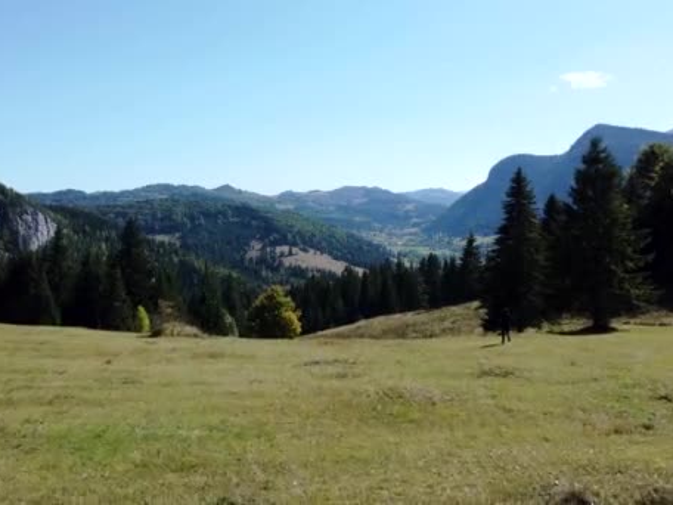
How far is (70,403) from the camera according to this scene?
35.4 meters

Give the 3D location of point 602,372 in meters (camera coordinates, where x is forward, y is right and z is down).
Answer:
(41.24, 14.74, 6.67)

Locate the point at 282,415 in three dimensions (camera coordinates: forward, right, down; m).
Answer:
(32.64, -2.42, 7.32)

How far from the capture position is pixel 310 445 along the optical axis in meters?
28.1

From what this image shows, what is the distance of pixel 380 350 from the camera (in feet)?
185

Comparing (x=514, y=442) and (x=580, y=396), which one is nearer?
(x=514, y=442)

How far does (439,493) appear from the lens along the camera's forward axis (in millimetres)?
22389

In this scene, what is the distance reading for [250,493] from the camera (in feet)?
74.0

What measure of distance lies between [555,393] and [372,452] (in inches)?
516

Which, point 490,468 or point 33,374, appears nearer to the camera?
point 490,468

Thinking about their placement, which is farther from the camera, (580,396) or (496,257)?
(496,257)

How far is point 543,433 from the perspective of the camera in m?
29.6

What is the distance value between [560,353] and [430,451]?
24712 mm

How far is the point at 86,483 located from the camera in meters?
23.4

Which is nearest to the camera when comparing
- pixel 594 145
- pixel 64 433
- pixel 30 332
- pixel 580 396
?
pixel 64 433

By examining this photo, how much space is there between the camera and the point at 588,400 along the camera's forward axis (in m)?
34.6

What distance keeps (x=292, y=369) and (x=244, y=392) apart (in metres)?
8.76

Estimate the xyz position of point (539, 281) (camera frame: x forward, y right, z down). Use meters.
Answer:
(72.98, 19.95, 2.85)

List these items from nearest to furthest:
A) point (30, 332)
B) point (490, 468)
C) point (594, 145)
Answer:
point (490, 468) < point (30, 332) < point (594, 145)

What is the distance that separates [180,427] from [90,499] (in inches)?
330

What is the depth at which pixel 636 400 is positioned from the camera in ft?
113

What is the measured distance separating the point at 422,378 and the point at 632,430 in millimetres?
13105

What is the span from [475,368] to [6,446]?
2632 cm
